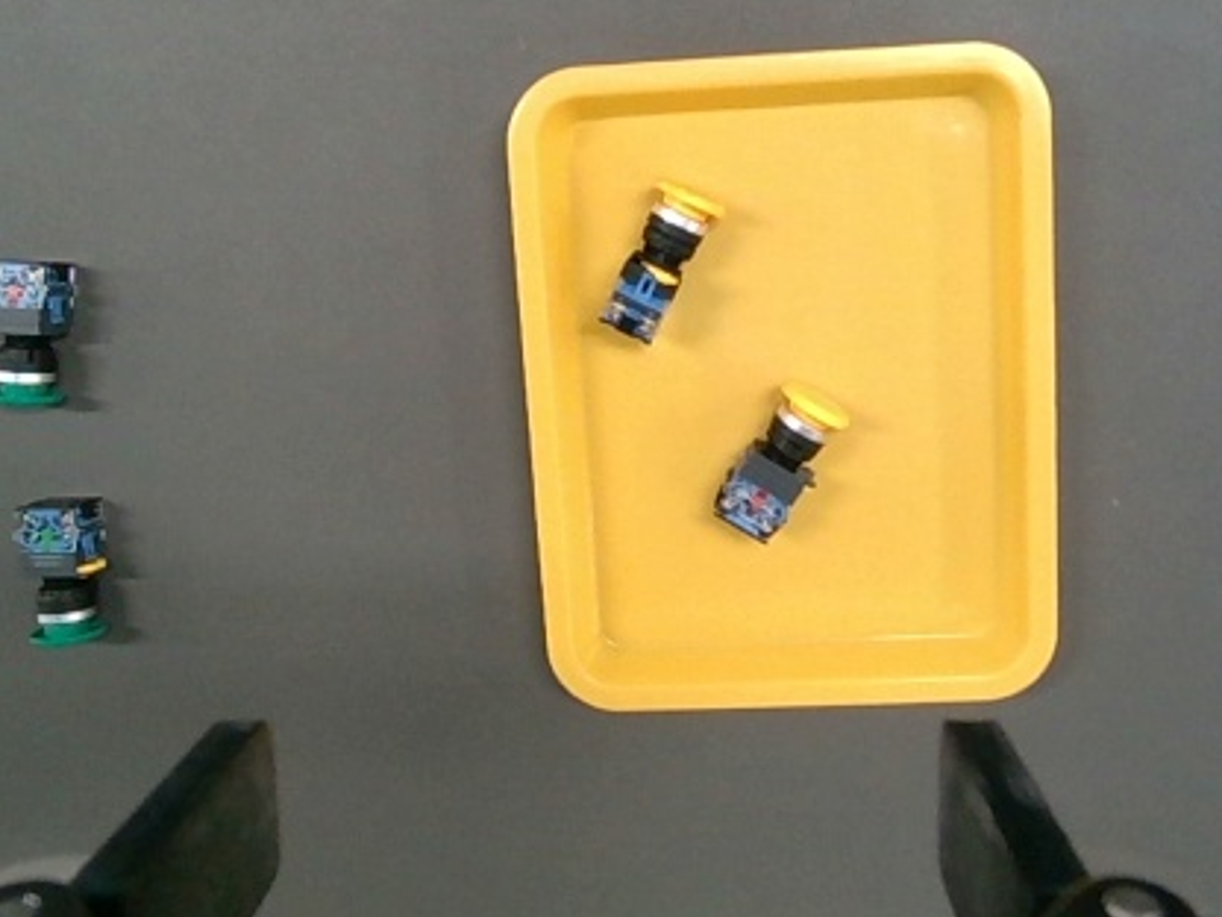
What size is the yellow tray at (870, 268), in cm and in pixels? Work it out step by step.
Real size ~ 33.1 cm
Opposite edges: (774, 57), (813, 703)
Size in the image = sqrt((813 - 774)**2 + (703 - 57)**2) = 647 px
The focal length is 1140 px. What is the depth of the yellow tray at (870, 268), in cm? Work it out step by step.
Depth = focal length * real size / size in the image = 1140 * 33.1 / 647 = 58.3 cm
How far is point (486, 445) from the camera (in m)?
0.62
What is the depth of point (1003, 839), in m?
0.12
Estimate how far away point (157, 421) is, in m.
0.63
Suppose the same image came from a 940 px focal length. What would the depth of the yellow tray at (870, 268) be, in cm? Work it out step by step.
Depth = focal length * real size / size in the image = 940 * 33.1 / 647 = 48.1 cm
